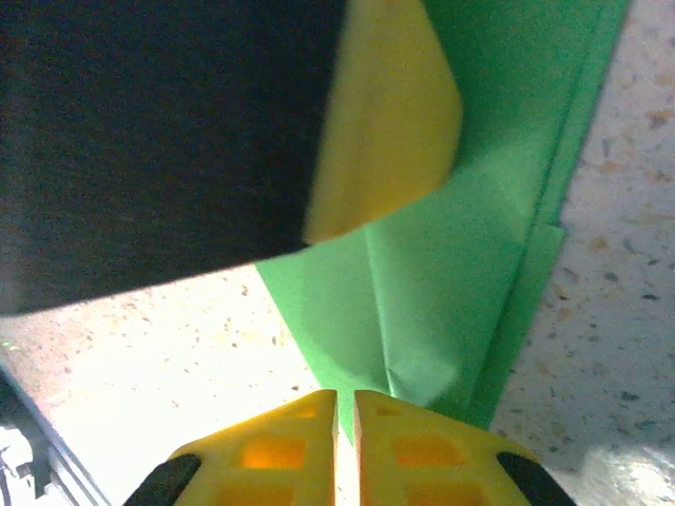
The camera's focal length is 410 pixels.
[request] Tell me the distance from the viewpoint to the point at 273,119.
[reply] 4.4 centimetres
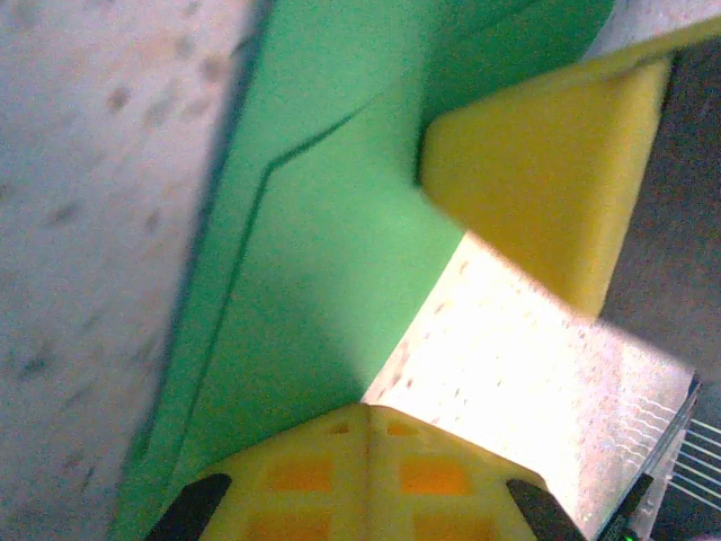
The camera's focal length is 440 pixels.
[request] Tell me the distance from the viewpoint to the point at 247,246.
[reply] 6.2 centimetres
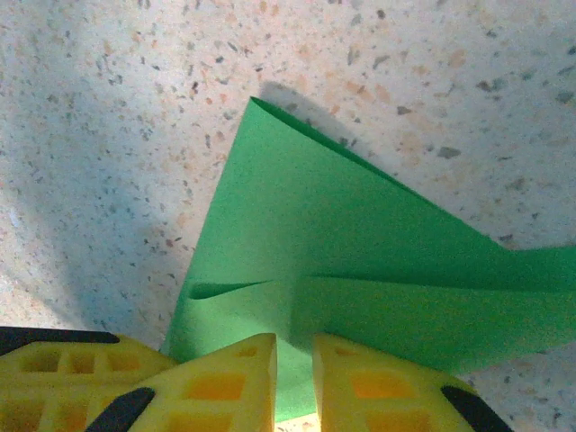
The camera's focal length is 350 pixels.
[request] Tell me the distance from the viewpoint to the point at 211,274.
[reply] 10.5 centimetres
